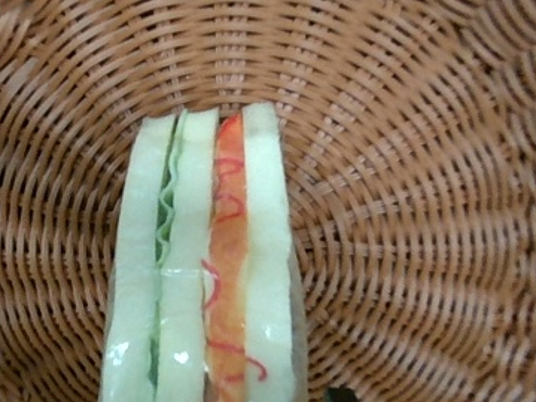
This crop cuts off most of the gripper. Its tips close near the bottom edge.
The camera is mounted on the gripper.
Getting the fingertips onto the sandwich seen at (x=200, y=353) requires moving 0.01 m right, 0.02 m up and 0.01 m back.
